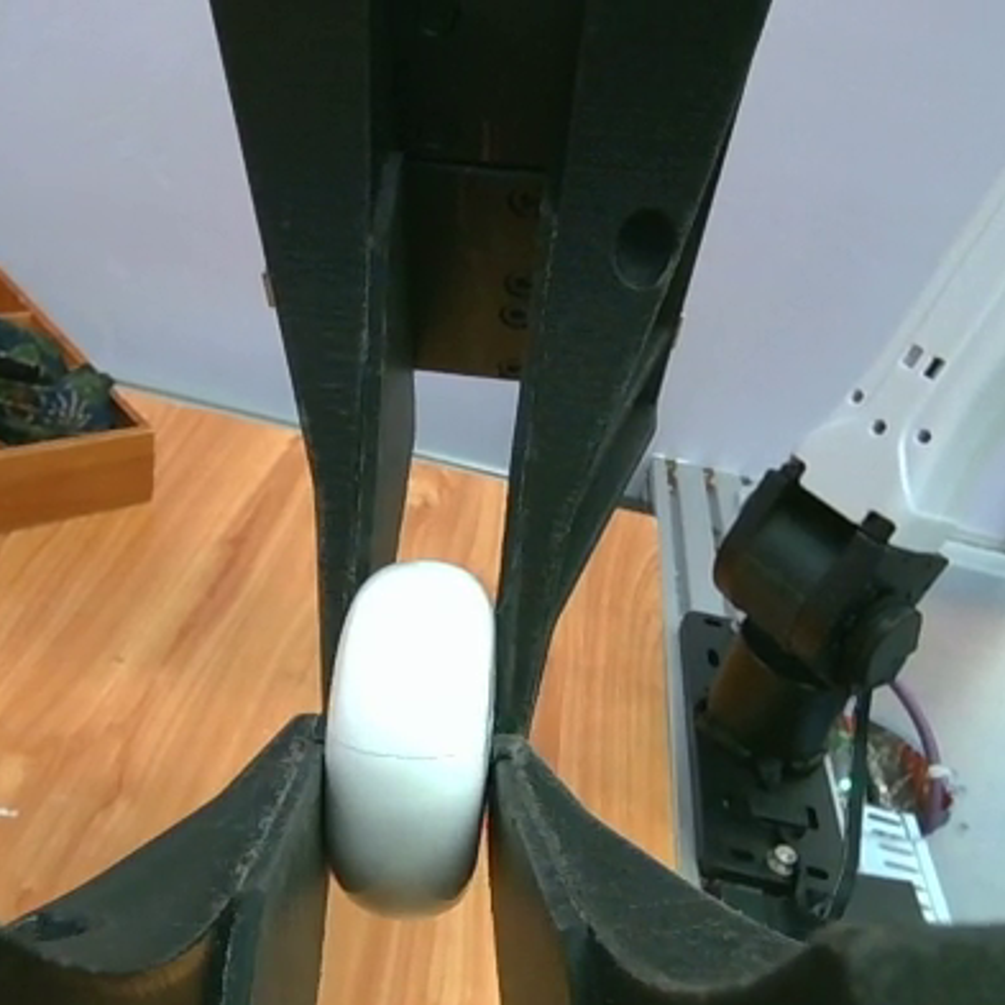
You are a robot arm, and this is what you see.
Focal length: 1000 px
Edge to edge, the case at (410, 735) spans 0.020 m.
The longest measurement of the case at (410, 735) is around 0.045 m.
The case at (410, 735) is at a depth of 0.118 m.
